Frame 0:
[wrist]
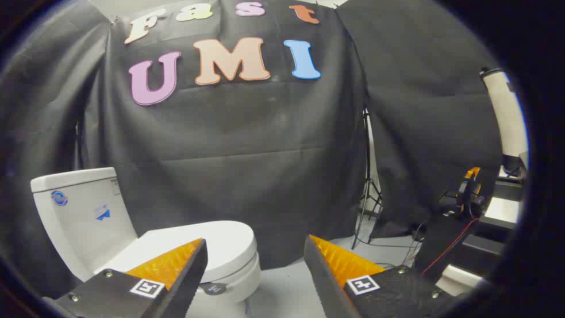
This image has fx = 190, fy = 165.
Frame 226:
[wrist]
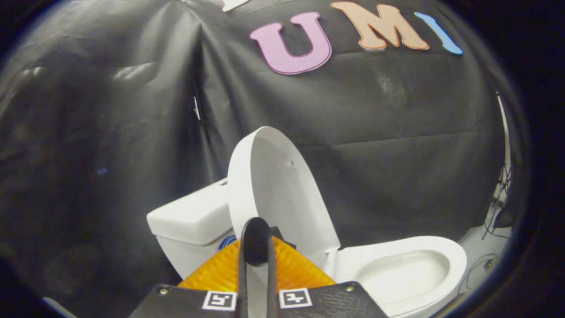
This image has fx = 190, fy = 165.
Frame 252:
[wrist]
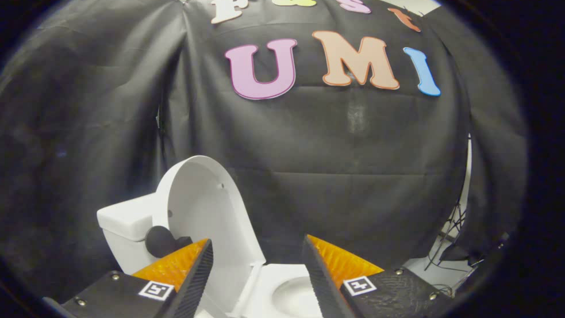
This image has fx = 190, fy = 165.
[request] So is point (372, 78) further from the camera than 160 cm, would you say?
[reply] no
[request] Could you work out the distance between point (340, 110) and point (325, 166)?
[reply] 26.4 cm
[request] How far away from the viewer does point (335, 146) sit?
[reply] 72.5 cm
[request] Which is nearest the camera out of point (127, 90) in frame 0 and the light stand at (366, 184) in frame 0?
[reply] point (127, 90) in frame 0
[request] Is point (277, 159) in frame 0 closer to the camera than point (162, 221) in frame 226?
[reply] no
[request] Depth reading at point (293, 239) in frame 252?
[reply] 75.6 cm
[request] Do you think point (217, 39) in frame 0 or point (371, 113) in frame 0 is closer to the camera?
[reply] point (217, 39) in frame 0
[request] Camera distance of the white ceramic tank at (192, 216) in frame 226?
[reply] 17.2 cm
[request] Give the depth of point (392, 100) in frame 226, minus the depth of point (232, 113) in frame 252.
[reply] -17.6 cm
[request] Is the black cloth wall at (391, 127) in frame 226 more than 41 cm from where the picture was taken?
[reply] yes
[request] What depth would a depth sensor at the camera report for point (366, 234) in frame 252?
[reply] 70.5 cm
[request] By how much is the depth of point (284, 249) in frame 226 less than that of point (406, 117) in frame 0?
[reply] 77.2 cm
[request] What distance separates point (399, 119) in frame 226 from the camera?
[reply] 59.4 cm
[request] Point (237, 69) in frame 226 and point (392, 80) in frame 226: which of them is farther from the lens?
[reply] point (237, 69) in frame 226
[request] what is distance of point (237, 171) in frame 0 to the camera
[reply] 84.1 cm
